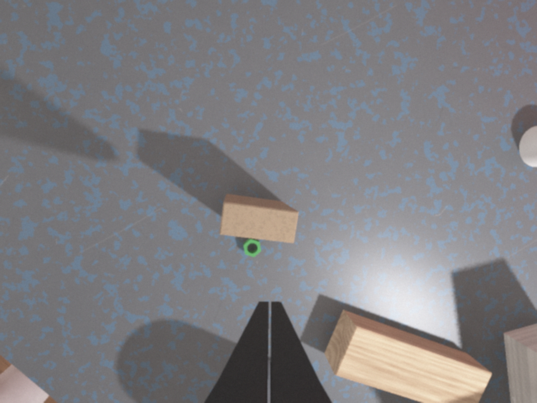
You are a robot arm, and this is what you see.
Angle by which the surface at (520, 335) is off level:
90°
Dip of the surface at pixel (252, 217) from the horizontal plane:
0°
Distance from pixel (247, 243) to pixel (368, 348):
126 millimetres
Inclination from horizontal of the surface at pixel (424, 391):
0°
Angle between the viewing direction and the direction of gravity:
9°
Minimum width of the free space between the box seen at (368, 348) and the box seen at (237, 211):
95 millimetres
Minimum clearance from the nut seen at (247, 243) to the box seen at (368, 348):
91 millimetres
